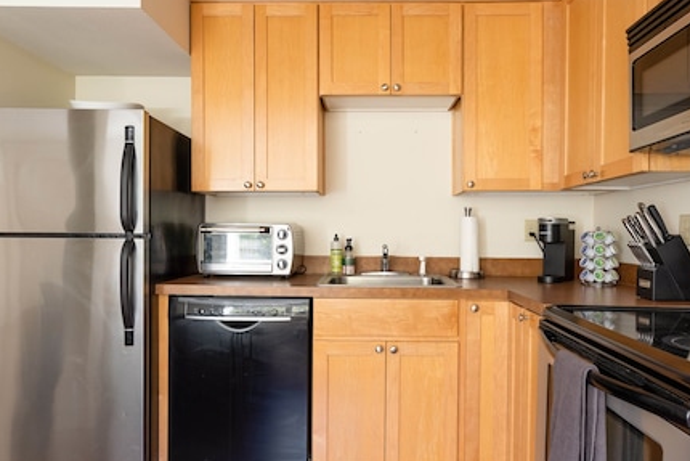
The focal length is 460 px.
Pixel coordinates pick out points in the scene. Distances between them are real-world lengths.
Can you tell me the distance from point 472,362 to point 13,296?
6.35 ft

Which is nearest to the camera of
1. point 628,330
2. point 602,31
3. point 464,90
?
point 628,330

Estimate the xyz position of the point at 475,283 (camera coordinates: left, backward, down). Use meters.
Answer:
(-0.65, -2.24, 0.26)

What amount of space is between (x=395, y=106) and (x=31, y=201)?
5.79 ft

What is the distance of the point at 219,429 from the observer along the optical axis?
2.04 metres

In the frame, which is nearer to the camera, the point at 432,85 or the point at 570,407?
the point at 570,407

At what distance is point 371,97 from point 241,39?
705 millimetres

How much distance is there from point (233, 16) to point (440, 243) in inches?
63.1

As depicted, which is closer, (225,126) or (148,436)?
(148,436)

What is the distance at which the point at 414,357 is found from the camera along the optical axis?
200cm

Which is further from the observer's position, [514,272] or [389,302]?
[514,272]

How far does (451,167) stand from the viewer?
2.62 m

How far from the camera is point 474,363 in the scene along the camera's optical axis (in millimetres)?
1978

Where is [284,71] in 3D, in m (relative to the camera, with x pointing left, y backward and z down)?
(0.29, -2.35, -0.79)

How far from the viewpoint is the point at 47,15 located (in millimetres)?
2064

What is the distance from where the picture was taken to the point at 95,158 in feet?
6.43

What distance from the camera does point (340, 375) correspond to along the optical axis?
2020 millimetres

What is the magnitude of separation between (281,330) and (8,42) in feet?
6.28

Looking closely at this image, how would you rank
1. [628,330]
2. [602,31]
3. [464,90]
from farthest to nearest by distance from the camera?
1. [464,90]
2. [602,31]
3. [628,330]

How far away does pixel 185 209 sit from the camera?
7.91 feet

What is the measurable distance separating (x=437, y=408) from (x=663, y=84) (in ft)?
4.87

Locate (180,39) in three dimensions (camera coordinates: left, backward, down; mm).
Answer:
(782, -2293, -913)

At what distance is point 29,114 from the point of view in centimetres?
197
